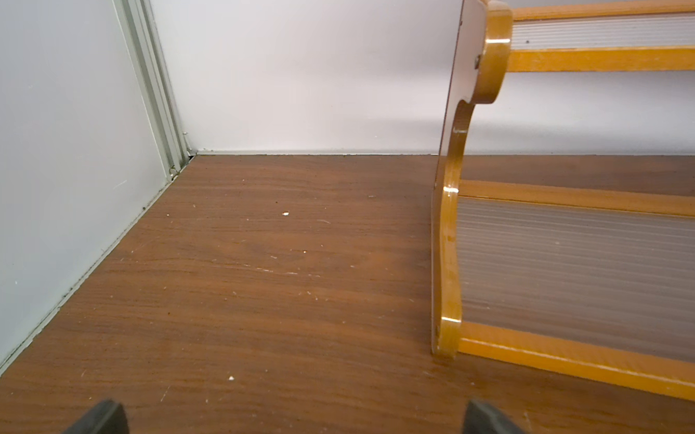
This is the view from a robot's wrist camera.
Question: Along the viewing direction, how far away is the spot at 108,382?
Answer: The camera depth at the spot at 108,382 is 0.202m.

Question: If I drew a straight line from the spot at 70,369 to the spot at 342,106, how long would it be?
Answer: The 3D distance between the spot at 70,369 and the spot at 342,106 comes to 0.402m.

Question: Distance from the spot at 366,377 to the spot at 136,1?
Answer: A straight line from the spot at 136,1 to the spot at 366,377 would be 0.481m long.

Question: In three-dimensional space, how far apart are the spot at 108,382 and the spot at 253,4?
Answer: A straight line from the spot at 108,382 to the spot at 253,4 would be 0.414m long.

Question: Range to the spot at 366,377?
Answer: The depth of the spot at 366,377 is 0.220m.

